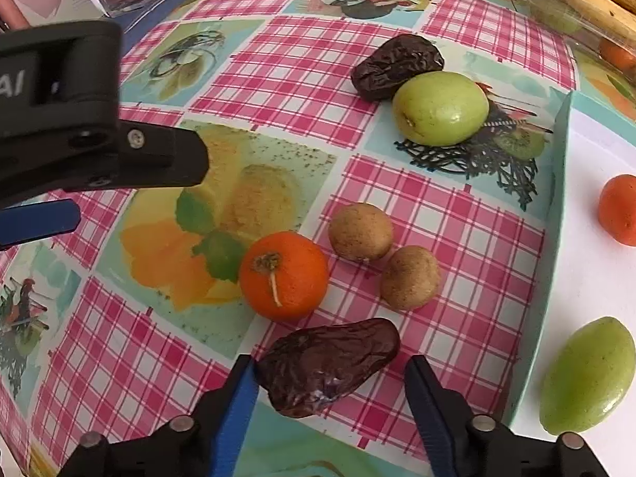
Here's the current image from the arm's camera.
[request] Pulling the green fruit seen at (440, 109) toward the side edge of the photo it's farthest from: right or left?
[reply] left
[request] If the dark date is tapped gently on its right side as the camera sees it, so it shifts a bit, are the green fruit seen at (440, 109) and the dark date closer together or further apart afterwards?
[reply] further apart
